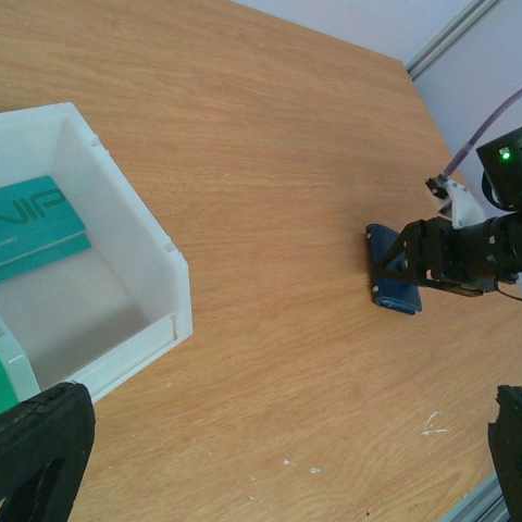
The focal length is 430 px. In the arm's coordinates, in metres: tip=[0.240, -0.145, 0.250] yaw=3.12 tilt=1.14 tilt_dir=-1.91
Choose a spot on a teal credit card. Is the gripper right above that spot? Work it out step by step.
Teal credit card: pixel (10, 231)
Spot straight below the gripper: (71, 485)
Error right in the image ≈ -0.087 m
Error up in the image ≈ 0.155 m
Image right, in the arm's axes = (cos(yaw), sin(yaw)) = (cos(3.12), sin(3.12)) = (-1.000, 0.022)
Image up, in the arm's axes = (-sin(yaw), cos(yaw)) = (-0.022, -1.000)
Move = error right × image right + error up × image up = -0.087 × (-1.000, 0.022) + 0.155 × (-0.022, -1.000) = (0.084, -0.157) m
New position = tip + move = (0.240, -0.145) + (0.084, -0.157) = (0.324, -0.302) m
Length of the move = √(0.084² + (-0.157)²) = 0.178 m
Lined up (within 0.02 m)? 0.178 ≥ 0.02, so no
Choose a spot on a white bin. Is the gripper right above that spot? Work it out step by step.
White bin: pixel (91, 315)
Spot straight below the gripper: (71, 485)
Error right in the image ≈ -0.017 m, after correcting for the viewing angle (in raw pixels, the point is right of the landing spot)
Error up in the image ≈ 0.112 m
Image right, in the arm's axes = (cos(yaw), sin(yaw)) = (cos(3.12), sin(3.12)) = (-1.000, 0.022)
Image up, in the arm's axes = (-sin(yaw), cos(yaw)) = (-0.022, -1.000)
Move = error right × image right + error up × image up = -0.017 × (-1.000, 0.022) + 0.112 × (-0.022, -1.000) = (0.015, -0.112) m
New position = tip + move = (0.240, -0.145) + (0.015, -0.112) = (0.255, -0.257) m
Length of the move = √(0.015² + (-0.112)²) = 0.113 m
Lined up (within 0.02 m)? 0.113 ≥ 0.02, so no
